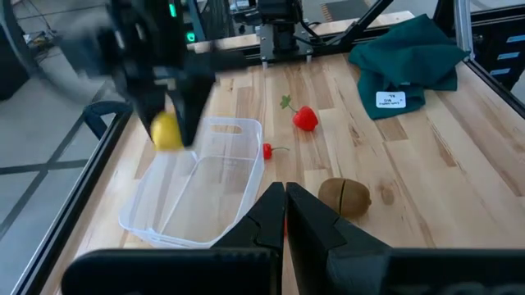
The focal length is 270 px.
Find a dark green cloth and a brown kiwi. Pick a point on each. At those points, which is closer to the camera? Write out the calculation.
Dark green cloth: at (413, 56), depth ≈ 50.0 cm
Brown kiwi: at (343, 193), depth ≈ 33.8 cm
Depths: 33.8 < 50.0
Answer: brown kiwi
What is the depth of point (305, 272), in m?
0.076
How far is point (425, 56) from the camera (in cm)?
50.2
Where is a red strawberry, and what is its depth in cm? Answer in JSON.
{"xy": [305, 120], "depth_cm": 46.9}
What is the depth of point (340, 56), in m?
0.646
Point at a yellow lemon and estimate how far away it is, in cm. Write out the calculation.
Location: (166, 139)
Edges: (160, 113), (169, 150)
Apparent size = √((169 - 160)² + (150 - 113)²) = 38 px
Real size ≈ 4.2 cm
Depth = focal length × real size / apparent size = 270 × 4.2 / 38 = 29.8 cm
